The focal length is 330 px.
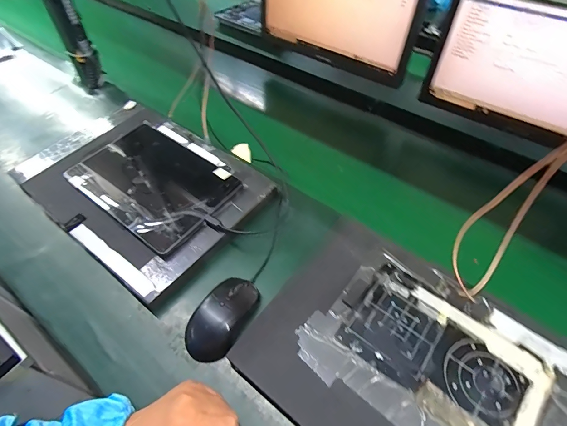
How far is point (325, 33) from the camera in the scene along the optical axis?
700 mm

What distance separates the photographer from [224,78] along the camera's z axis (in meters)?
1.193

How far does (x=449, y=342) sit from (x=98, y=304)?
44.6cm

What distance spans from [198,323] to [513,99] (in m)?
0.619

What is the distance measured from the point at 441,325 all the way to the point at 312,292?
0.518 ft

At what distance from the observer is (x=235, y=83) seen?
1239 mm

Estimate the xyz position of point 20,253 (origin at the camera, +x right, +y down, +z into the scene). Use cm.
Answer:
(-39.1, 6.0, 49.4)

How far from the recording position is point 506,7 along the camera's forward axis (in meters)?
0.492

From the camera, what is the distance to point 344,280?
43.1 centimetres

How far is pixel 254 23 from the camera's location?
92.7 cm

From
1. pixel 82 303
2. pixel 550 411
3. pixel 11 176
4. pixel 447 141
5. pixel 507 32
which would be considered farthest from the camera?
pixel 447 141

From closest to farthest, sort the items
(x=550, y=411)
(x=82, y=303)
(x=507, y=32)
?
(x=550, y=411) → (x=82, y=303) → (x=507, y=32)

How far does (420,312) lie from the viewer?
1.334 ft

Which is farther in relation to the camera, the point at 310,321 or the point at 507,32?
the point at 507,32

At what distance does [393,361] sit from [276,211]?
26.4cm

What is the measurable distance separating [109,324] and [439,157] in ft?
2.236

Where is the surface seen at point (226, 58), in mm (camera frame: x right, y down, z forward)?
(-193, -517, 1121)

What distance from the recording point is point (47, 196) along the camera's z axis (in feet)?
1.699

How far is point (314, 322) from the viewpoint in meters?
0.402

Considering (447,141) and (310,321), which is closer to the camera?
(310,321)

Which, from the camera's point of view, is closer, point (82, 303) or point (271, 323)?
point (271, 323)

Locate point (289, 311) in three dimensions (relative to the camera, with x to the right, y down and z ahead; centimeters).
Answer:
(0.7, 12.1, 40.6)

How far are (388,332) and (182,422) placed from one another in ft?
0.789
